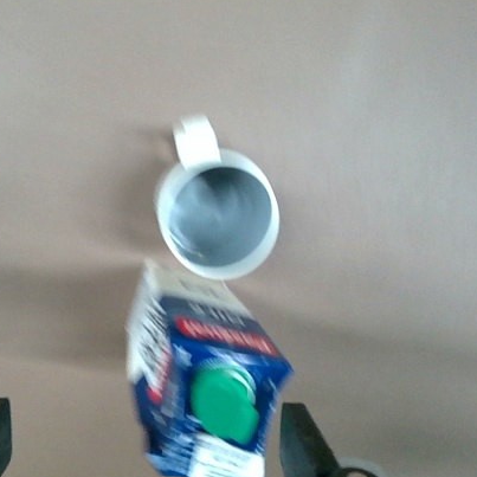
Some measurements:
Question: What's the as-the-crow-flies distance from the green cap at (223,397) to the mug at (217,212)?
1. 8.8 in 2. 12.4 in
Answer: 1. 8.8 in

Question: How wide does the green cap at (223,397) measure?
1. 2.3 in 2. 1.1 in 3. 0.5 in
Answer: 2. 1.1 in

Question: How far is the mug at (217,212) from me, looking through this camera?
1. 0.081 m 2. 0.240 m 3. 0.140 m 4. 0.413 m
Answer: 4. 0.413 m

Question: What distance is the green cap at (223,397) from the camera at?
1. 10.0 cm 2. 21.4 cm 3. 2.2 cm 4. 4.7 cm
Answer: 2. 21.4 cm

